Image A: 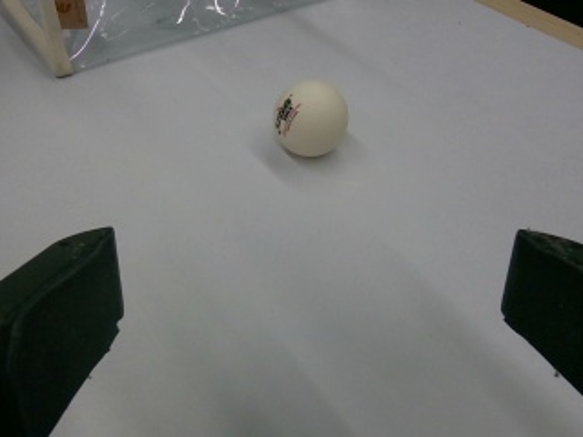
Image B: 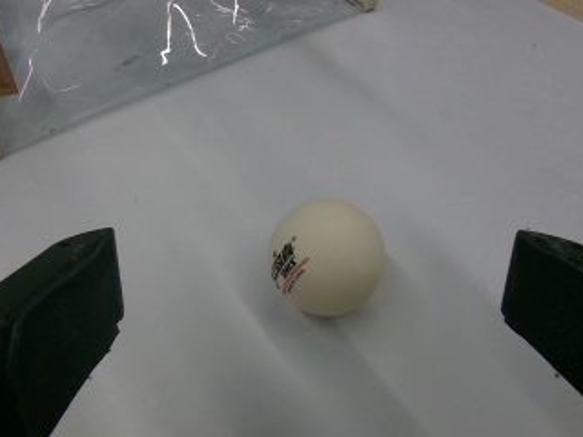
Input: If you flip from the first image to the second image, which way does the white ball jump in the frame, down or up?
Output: Down
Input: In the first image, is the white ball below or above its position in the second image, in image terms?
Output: Above
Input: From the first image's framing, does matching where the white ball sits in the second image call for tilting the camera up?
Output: Yes
